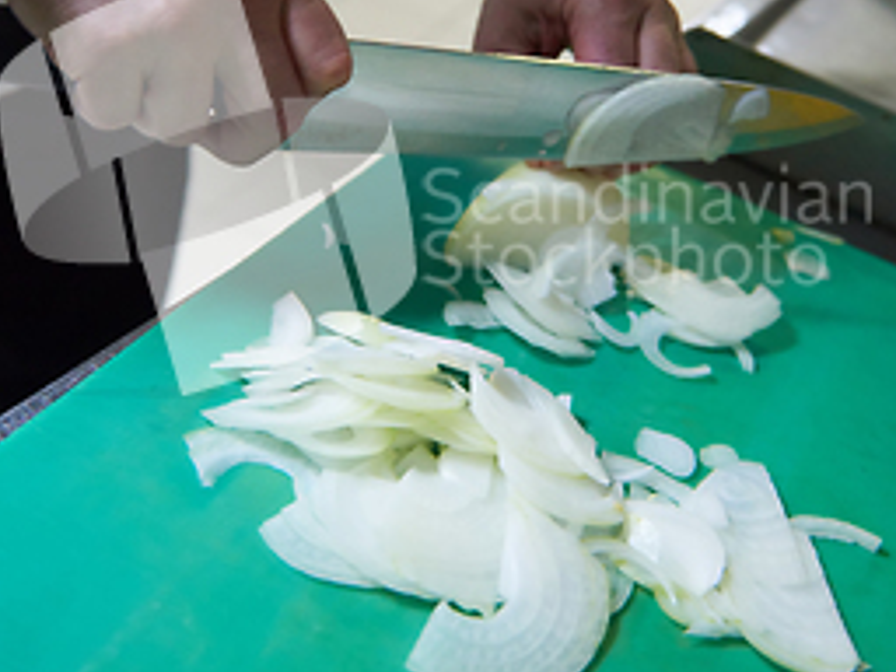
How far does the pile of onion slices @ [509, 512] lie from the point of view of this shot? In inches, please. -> ~15.7 inches.
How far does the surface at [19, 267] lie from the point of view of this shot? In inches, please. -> ~22.4 inches.
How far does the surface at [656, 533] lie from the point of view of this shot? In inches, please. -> ~15.9 inches.
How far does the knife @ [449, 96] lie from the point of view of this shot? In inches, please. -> ~18.8 inches.
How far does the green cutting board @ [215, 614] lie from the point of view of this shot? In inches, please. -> ~14.7 inches.
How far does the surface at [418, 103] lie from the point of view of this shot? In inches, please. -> ~18.8 inches.
